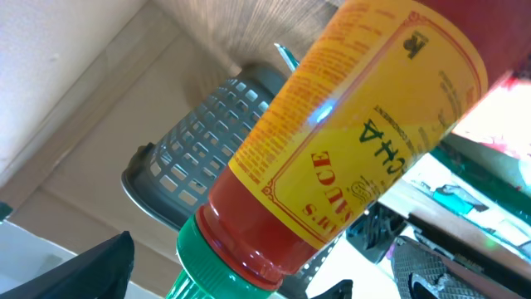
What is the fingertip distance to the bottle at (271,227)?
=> 0.4 inches
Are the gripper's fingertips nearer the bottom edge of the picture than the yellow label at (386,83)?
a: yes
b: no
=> a
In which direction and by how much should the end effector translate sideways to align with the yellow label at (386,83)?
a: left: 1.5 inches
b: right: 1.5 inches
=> b
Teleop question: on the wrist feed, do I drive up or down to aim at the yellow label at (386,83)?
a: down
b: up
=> b
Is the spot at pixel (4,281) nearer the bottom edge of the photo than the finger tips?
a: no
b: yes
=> b
